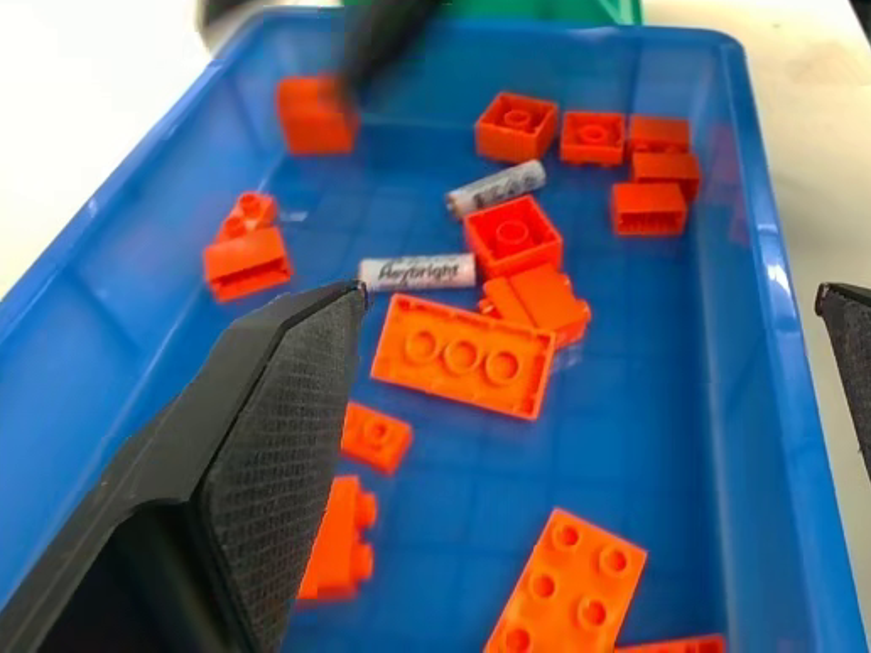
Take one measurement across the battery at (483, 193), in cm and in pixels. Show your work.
Physical size: about 4.6 cm
Edge pixels: (447, 207), (544, 170)
Size in pixels = sqrt((544 - 447)^2 + (207 - 170)^2) = 104 px
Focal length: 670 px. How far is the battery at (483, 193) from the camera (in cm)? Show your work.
Depth = focal length * physical size / size in pixels = 670 * 4.6 / 104 = 29.6 cm
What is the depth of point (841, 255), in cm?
28.6
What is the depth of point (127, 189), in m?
0.224
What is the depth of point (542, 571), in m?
0.177
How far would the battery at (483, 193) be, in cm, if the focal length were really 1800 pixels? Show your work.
Depth = focal length * physical size / size in pixels = 1800 * 4.6 / 104 = 79.6 cm
